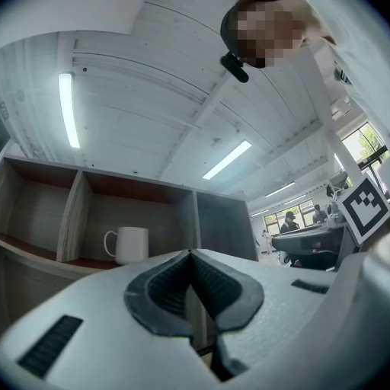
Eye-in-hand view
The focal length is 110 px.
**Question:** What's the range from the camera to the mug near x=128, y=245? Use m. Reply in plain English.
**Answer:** The depth is 0.23 meters.

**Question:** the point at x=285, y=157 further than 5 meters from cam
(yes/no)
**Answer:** No.

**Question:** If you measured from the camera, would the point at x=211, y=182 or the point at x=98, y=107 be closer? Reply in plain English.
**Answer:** That's the point at x=98, y=107.

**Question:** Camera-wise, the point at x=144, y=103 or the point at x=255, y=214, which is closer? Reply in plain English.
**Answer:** The point at x=144, y=103 is nearer the lens.

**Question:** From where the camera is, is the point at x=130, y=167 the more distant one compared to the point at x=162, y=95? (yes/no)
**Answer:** Yes.

